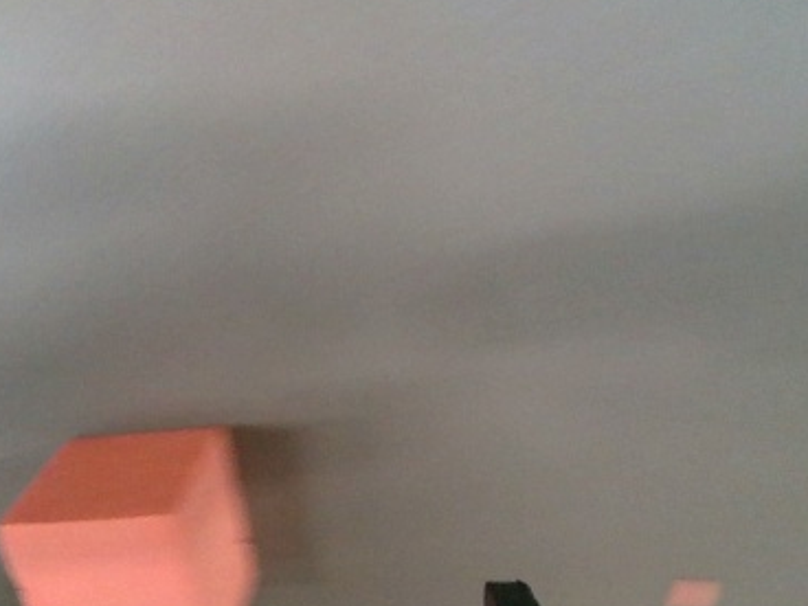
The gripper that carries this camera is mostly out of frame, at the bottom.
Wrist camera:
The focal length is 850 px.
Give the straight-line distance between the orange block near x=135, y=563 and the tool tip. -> Close to 3.5 inches.
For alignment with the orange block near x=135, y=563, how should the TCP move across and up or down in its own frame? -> It's 1.3 inches to the left and 1.1 inches down in the gripper's frame.
